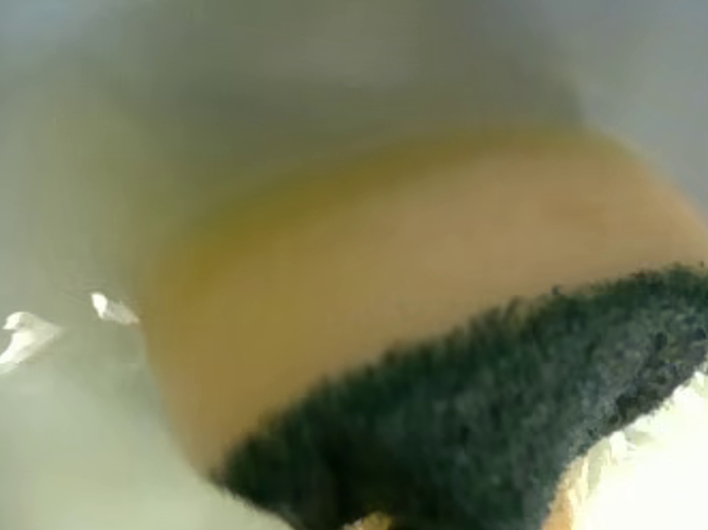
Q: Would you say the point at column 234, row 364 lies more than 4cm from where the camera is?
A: Yes
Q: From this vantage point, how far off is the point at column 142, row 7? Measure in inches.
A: Approx. 2.7in
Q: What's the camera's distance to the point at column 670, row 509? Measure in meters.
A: Approx. 0.121m
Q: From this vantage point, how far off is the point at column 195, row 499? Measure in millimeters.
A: Approx. 95mm
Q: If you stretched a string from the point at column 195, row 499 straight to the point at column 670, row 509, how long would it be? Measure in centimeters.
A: Approx. 8.4cm
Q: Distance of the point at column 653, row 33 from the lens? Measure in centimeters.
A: Approx. 8.1cm
